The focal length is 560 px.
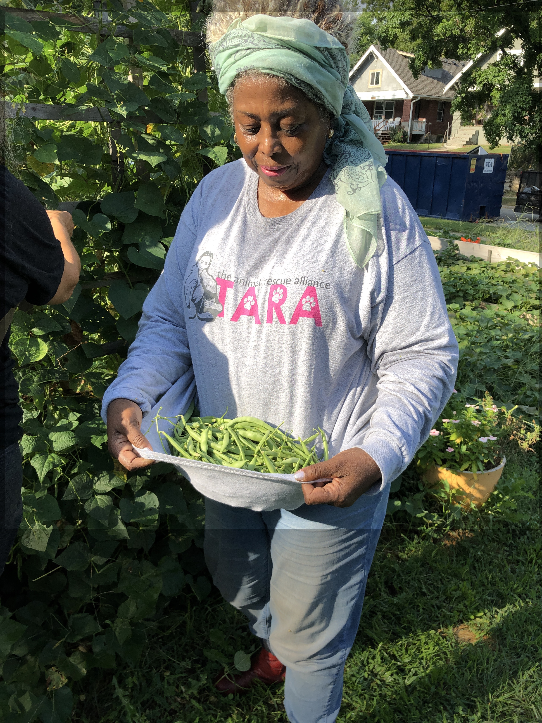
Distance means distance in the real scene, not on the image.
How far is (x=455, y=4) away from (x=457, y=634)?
95.0 ft

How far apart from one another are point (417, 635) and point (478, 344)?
273cm

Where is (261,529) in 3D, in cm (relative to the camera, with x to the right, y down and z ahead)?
(-3, 56, 187)

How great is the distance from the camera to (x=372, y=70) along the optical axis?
49.4m

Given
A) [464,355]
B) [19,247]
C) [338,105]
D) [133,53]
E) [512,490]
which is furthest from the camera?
[464,355]

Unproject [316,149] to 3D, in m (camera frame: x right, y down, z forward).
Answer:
(0.12, -0.53, 1.42)

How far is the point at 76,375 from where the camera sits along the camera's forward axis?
210 cm

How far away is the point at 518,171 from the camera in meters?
29.5

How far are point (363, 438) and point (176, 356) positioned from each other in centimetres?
62

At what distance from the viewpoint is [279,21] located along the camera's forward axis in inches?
49.9

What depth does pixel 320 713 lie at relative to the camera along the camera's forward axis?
5.79 feet

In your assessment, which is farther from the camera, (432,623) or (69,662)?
(432,623)

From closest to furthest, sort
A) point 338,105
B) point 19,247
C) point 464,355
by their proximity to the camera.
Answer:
point 19,247 < point 338,105 < point 464,355

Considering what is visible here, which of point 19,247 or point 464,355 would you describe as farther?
point 464,355

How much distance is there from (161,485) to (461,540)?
1677 mm

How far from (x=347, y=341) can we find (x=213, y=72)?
4.95 feet

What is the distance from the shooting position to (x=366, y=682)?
2268mm

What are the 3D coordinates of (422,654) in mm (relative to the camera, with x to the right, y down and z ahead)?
(641, 1239, 2377)

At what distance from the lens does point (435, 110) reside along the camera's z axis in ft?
157

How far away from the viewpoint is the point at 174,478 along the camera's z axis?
247 cm

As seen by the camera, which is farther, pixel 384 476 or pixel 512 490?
pixel 512 490

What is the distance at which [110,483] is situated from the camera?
2.09m

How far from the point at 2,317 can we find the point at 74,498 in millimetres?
1092
